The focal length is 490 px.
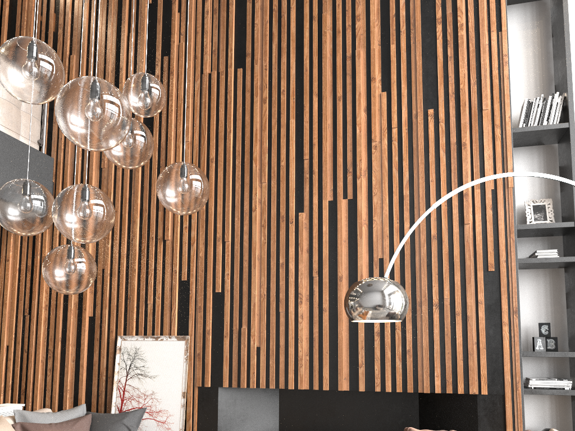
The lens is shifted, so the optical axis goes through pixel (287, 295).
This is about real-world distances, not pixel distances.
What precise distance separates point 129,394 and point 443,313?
2.82m

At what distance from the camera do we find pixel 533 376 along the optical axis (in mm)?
4145

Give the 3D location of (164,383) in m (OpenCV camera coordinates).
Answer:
(-1.10, 0.78, 4.37)

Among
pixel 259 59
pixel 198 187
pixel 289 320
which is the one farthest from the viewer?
pixel 259 59

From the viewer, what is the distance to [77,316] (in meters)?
4.75

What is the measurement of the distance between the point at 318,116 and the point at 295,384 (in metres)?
2.34

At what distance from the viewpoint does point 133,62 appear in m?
4.87

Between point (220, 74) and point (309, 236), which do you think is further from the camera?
point (220, 74)

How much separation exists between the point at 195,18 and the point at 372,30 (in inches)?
68.4

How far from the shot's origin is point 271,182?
4376mm

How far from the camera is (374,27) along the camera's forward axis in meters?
4.26

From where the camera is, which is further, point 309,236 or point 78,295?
point 78,295

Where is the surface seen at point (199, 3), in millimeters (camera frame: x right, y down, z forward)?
(-847, -2816, 4740)

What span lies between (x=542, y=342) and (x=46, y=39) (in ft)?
18.7

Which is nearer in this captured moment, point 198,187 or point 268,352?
point 198,187

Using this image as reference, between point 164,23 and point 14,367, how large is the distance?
3.71 m

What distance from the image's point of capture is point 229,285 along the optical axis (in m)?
4.37

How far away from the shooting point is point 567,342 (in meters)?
4.10

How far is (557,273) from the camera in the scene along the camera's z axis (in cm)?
418

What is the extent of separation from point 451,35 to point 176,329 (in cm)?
346

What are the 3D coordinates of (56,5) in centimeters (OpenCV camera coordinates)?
(-244, -307, 520)

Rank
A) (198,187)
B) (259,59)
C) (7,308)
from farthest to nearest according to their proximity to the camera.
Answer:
(7,308)
(259,59)
(198,187)

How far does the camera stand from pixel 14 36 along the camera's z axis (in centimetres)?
530
